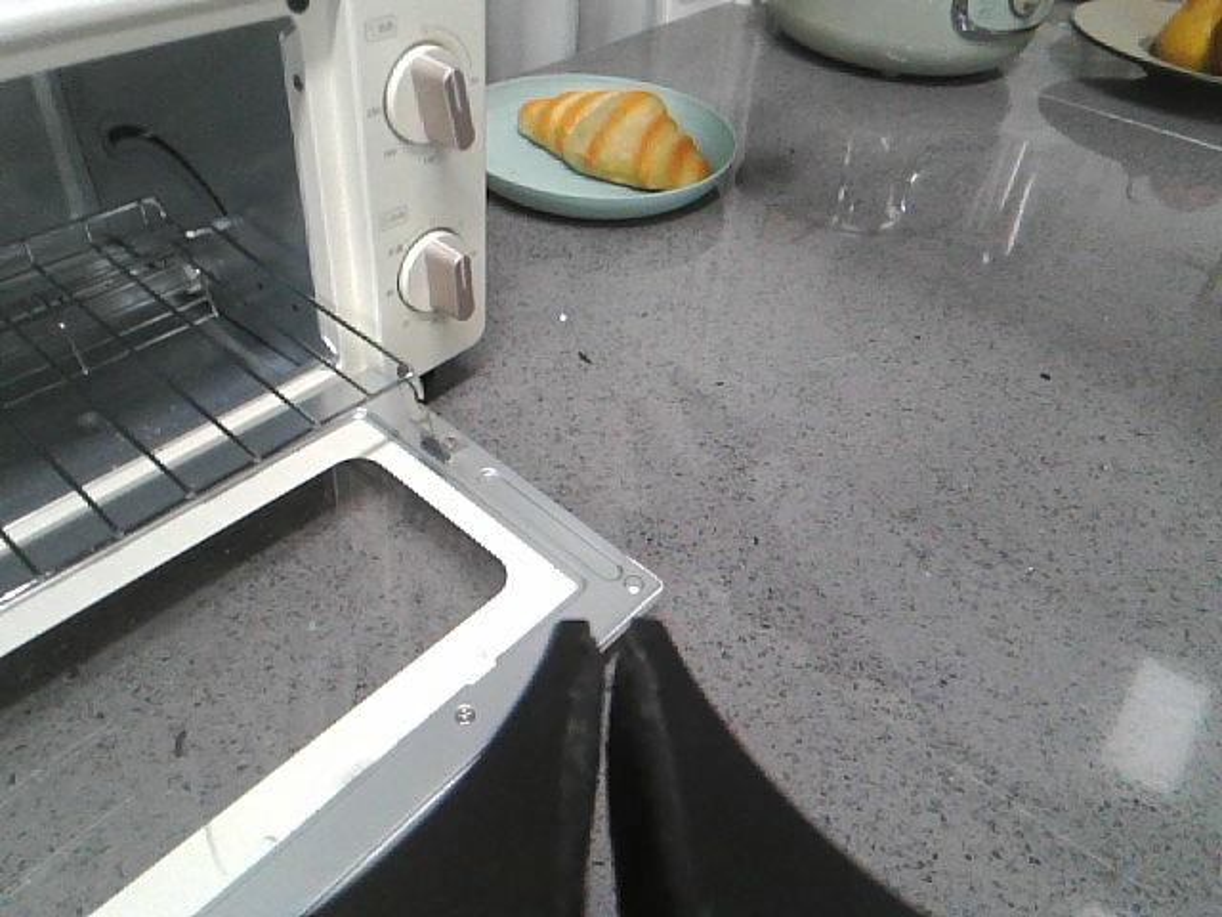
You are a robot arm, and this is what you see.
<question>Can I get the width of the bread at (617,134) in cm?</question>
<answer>around 6.3 centimetres</answer>
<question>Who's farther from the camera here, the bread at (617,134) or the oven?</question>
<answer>the bread</answer>
